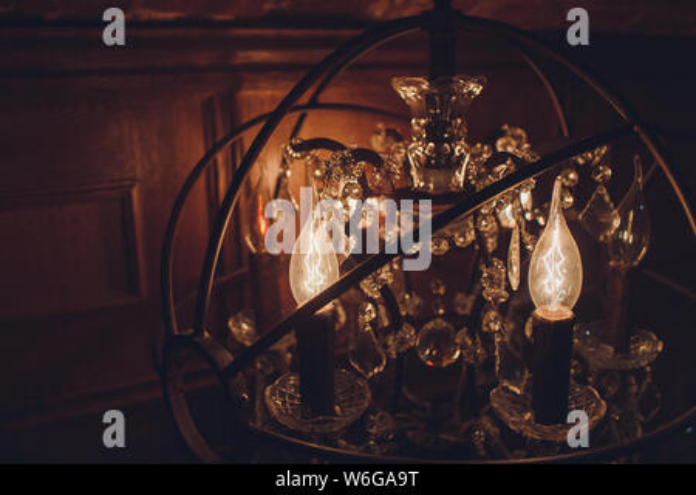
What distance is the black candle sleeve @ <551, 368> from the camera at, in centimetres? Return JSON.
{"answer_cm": 71.6}
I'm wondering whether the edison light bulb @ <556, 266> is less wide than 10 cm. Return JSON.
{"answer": true}
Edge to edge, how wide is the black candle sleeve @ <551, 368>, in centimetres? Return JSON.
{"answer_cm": 2.8}
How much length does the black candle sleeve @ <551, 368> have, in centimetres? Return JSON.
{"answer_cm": 7.8}
